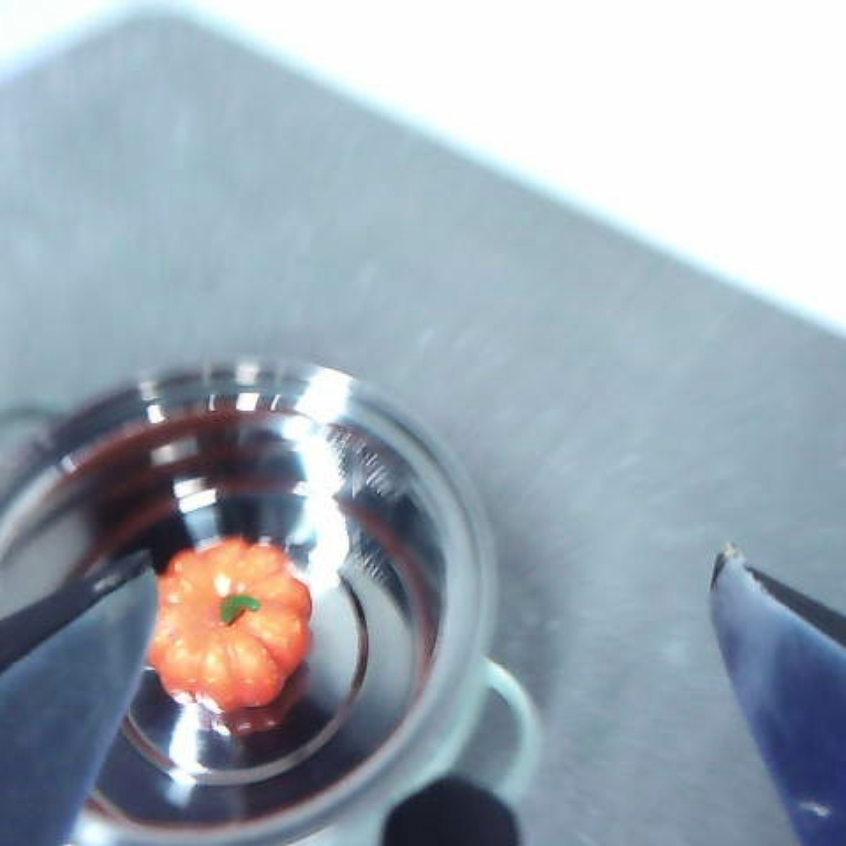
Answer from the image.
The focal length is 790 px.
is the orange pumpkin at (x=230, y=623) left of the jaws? yes
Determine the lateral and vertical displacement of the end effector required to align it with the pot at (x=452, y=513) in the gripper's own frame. right 0.8 cm, then down 10.6 cm
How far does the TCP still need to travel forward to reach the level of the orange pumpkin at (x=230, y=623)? 18.5 cm
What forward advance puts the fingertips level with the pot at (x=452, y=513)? 22.1 cm
